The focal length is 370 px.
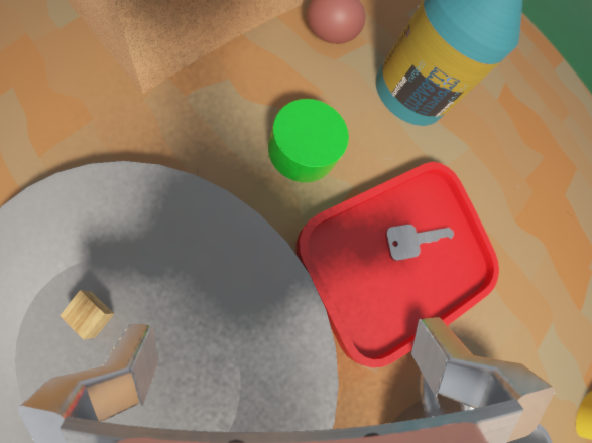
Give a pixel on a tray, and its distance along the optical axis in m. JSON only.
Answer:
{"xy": [386, 287], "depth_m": 0.222}

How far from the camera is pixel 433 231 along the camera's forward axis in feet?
0.770

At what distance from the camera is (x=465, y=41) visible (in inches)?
6.69

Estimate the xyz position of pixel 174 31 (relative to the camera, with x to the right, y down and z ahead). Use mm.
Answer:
(-71, -114, 195)

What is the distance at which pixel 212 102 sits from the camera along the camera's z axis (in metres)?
0.233

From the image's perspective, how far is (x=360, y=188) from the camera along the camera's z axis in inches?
9.35

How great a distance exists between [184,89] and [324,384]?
7.98 inches

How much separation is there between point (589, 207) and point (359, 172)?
0.246 metres

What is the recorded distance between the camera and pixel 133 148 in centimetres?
21.6

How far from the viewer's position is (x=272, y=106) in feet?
0.787

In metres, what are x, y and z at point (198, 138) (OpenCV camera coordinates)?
(-0.061, -0.052, 0.225)

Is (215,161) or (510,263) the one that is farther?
(510,263)

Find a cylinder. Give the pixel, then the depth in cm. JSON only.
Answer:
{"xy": [307, 140], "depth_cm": 20.8}

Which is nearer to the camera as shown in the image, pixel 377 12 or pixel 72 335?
pixel 72 335

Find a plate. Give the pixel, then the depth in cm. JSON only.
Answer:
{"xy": [143, 270], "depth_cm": 19.7}

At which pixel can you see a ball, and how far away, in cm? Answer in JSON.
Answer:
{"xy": [336, 16], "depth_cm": 22.6}

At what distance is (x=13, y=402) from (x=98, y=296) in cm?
9.1

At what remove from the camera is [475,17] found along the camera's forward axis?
15.8 cm

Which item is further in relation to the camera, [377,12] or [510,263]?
[377,12]

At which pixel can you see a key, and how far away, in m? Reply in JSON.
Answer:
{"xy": [411, 240], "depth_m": 0.230}

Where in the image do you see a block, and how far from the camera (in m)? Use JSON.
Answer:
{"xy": [87, 314], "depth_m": 0.168}

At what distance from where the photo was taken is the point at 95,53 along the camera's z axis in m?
0.226

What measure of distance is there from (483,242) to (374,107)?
0.121 m
